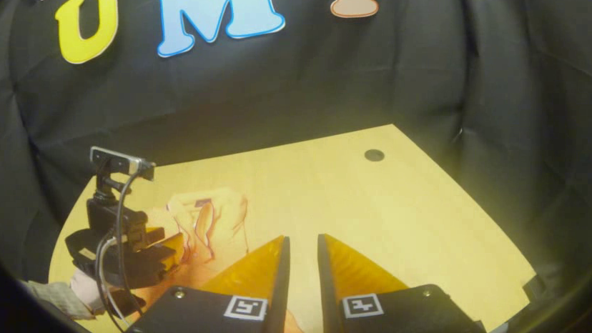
<question>Can you tell how far the spot at (196, 103) is from the camera? Answer in a sentence.</question>
<answer>From where the picture was taken, the spot at (196, 103) is about 58.1 cm away.</answer>
<question>If you measured from the camera, would the spot at (302, 191) or the spot at (332, 134) be closer? Answer in a sentence.</question>
<answer>The spot at (302, 191) and the spot at (332, 134) differ in depth, and the closer of them is the spot at (302, 191).</answer>
<question>Is the spot at (268, 125) or is the spot at (257, 8) the farther one from the camera? Answer in a sentence.</question>
<answer>Between the spot at (257, 8) and the spot at (268, 125), the one that lies farther from the camera is the spot at (268, 125).</answer>
<question>Can you tell if the spot at (177, 66) is more than 30 cm away from the camera?</question>
<answer>Yes.</answer>
